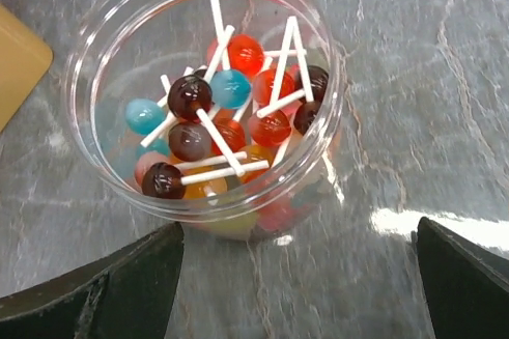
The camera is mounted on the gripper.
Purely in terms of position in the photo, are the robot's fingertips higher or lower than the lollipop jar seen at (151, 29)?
Lower
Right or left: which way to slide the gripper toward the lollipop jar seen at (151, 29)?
Left
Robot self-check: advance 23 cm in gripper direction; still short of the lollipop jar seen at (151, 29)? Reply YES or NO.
NO
